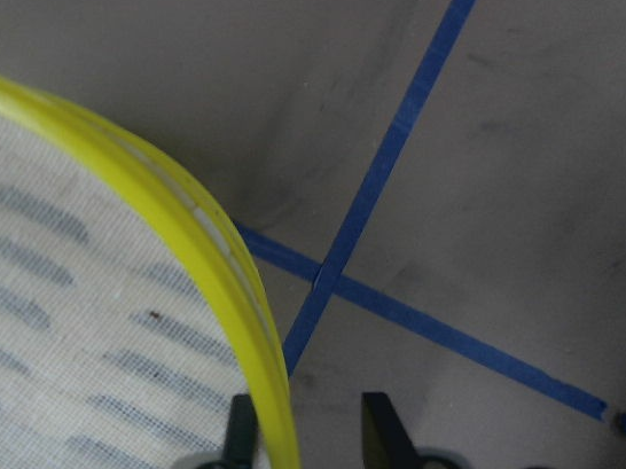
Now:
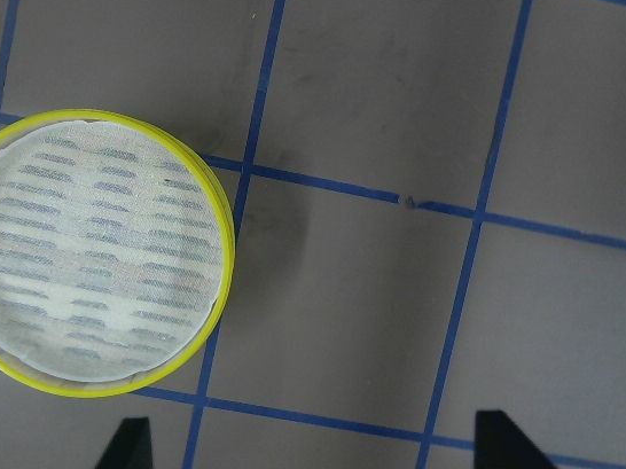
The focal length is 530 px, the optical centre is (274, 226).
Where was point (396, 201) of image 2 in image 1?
[598, 415]
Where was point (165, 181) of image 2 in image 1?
[150, 317]
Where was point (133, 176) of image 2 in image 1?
[65, 280]
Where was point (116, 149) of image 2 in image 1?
[34, 199]
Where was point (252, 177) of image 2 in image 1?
[333, 299]
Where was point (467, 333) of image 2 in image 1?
out of view
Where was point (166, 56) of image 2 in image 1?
[223, 4]
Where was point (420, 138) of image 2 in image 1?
out of view
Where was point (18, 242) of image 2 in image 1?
out of view
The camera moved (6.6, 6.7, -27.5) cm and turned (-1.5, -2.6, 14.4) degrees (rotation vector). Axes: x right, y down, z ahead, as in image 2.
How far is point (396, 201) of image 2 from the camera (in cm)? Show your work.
Match in image 1: (598, 415)
Lens distortion: small
Corrected for the turn = (598, 415) rotated by (1.5, 2.6, -14.4) degrees = (666, 314)
Shift in x = 666 - 396 = 270 px
Pixels from centre = 666 - 274 = 392 px
Depth = (focal length * move right - pixels from centre * move ahead) / shift = (530 * 6.6 - 392 * (-27.5)) / 270 = (3498 - (-10780)) / 270 = 14278 / 270 = 52.9 cm
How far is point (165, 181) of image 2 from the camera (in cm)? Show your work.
Match in image 1: (150, 317)
Lens distortion: small
Corrected for the turn = (150, 317) rotated by (1.5, 2.6, -14.4) degrees = (200, 327)
Shift in y = 327 - 181 = 146 px
Pixels from centre = 327 - 226 = 101 px
Depth = (focal length * move down - pixels from centre * move ahead) / shift = (530 * 6.7 - 101 * (-27.5)) / 146 = (3551 - (-2777.5)) / 146 = 6328.5 / 146 = 43.3 cm
